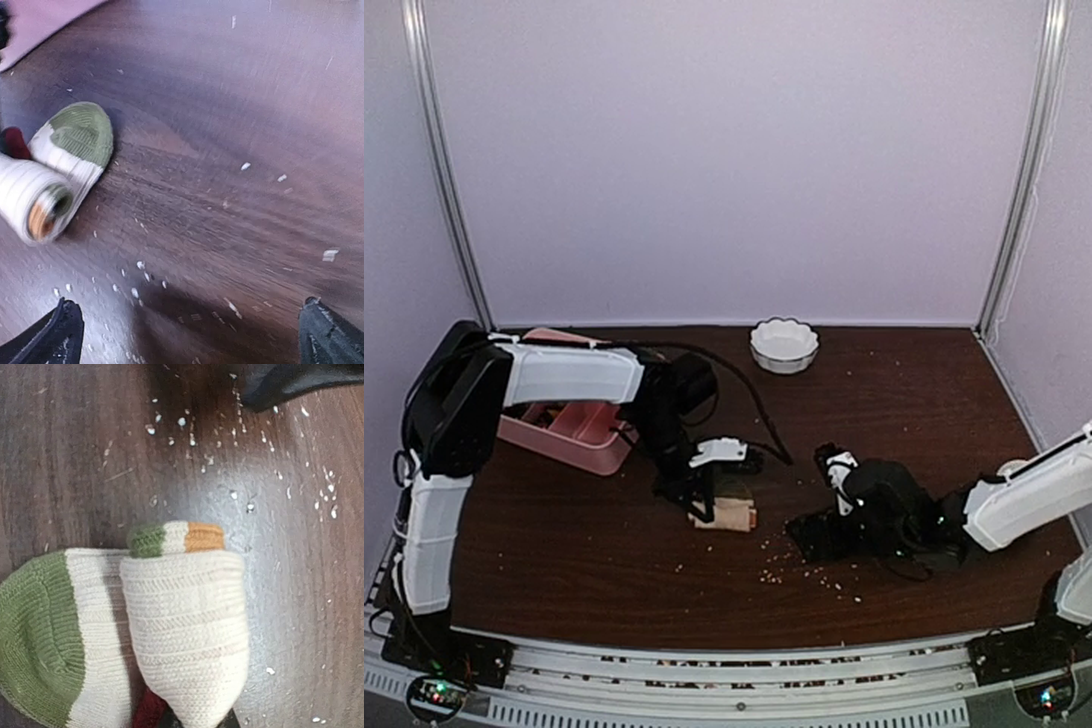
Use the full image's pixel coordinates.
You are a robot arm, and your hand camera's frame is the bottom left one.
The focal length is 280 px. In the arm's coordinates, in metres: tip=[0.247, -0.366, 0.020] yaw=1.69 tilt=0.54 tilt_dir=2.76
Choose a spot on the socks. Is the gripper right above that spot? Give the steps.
Socks: pixel (182, 627)
Where the gripper would land: (187, 695)
Error right in the image ~ -0.011 m
Error up in the image ~ 0.037 m
Image right, in the arm's axes = (cos(yaw), sin(yaw)) = (cos(1.69), sin(1.69)) = (-0.119, 0.993)
Image up, in the arm's axes = (-sin(yaw), cos(yaw)) = (-0.993, -0.119)
Move = error right * image right + error up * image up = -0.011 * (-0.119, 0.993) + 0.037 * (-0.993, -0.119) = (-0.035, -0.015) m
Goal = tip + move = (0.247, -0.366) + (-0.035, -0.015) = (0.212, -0.381) m
Distance to move = sqrt((-0.035)**2 + (-0.015)**2) = 0.038 m
Lined up (within 0.02 m)? 0.038 >= 0.02, so no
